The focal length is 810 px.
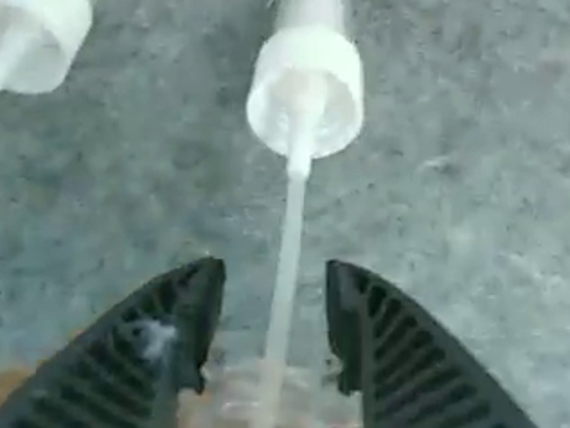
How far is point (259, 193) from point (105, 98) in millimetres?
43

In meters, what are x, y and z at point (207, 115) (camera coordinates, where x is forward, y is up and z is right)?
(0.188, 0.023, -0.018)

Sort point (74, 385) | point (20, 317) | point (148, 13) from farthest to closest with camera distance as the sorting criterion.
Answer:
point (148, 13) > point (20, 317) > point (74, 385)

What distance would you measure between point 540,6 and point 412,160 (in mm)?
56

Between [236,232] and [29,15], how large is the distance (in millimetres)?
63

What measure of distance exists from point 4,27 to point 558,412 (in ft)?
0.460

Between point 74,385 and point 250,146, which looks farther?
point 250,146

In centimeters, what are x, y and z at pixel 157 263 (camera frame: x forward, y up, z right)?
(17.8, -1.1, -2.7)

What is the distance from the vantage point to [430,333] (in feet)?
0.361

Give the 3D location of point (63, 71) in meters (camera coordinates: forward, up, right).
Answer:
(0.168, 0.030, -0.046)

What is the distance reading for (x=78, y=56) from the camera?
7.52 inches

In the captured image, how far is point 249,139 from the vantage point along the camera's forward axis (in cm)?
18.7

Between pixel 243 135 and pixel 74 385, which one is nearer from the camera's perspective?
pixel 74 385

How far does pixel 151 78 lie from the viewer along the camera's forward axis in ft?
0.625

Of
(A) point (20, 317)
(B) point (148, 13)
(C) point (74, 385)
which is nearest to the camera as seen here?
(C) point (74, 385)

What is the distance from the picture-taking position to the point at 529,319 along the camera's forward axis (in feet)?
0.586

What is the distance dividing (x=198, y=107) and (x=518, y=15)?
85 millimetres

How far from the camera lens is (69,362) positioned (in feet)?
0.333

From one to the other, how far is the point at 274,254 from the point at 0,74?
68mm

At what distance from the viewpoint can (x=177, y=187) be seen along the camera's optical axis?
7.21 inches

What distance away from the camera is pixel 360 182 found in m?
0.186

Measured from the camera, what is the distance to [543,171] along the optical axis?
18.9cm
